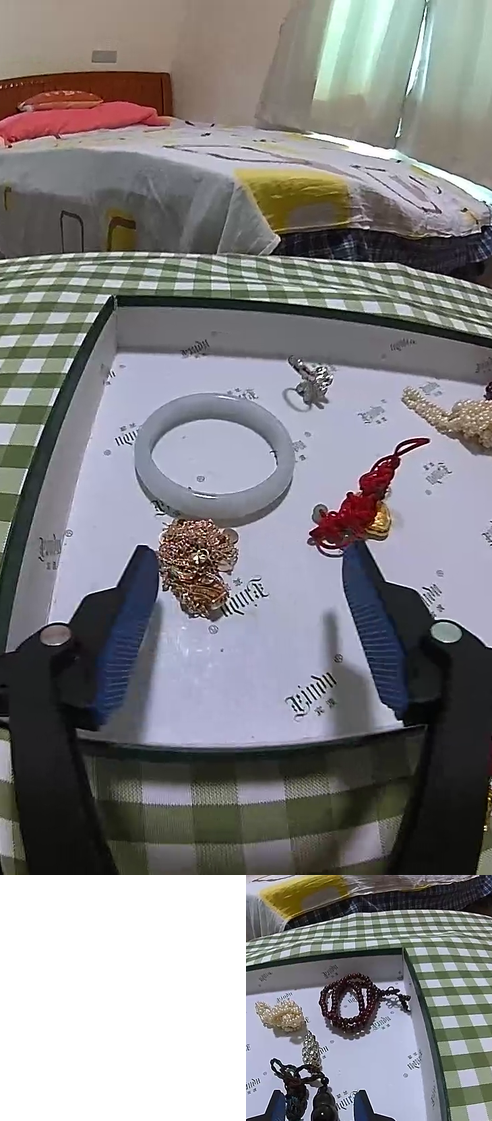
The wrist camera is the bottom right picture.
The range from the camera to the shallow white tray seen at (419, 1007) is 18.3 centimetres.
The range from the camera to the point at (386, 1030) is 20.0 centimetres.
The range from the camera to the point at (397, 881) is 70.6 centimetres.
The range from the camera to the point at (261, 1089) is 16.0 centimetres.
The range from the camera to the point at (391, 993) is 22.4 centimetres.
